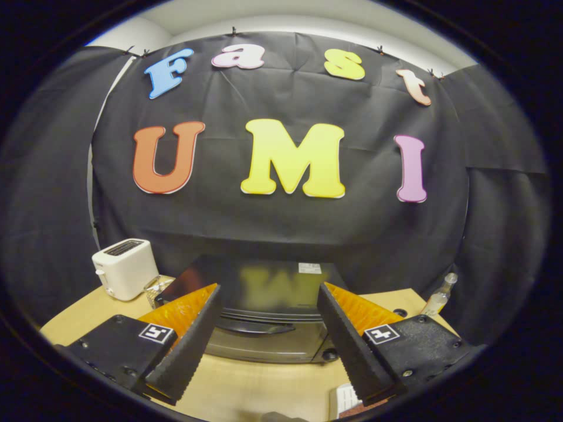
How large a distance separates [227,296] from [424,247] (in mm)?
799

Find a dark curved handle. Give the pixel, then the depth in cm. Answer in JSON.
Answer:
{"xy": [250, 327], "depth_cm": 20.6}

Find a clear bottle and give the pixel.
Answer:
(439, 296)

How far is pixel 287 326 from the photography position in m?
0.22

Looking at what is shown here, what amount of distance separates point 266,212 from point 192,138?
1.373ft

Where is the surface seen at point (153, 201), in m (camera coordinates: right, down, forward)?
(-0.477, -0.042, 0.591)

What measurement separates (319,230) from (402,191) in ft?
1.19

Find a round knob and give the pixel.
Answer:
(329,354)

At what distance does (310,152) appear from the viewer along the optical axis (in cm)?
62.3

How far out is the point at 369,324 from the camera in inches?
3.03

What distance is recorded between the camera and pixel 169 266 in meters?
0.61

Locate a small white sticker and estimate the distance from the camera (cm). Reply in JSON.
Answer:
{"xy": [309, 268], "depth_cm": 39.9}

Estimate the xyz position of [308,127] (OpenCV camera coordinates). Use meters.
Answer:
(0.099, -0.345, 0.614)

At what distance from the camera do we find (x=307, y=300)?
27.4 centimetres

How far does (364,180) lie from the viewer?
62.2cm

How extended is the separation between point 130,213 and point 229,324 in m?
0.67

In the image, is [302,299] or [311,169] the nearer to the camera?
[302,299]

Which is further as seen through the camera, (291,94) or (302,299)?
(291,94)

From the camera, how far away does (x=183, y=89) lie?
0.55 metres

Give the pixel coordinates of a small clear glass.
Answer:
(158, 288)

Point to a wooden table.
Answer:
[256,390]

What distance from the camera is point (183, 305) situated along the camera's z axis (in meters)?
0.10

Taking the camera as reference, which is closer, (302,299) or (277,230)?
(302,299)
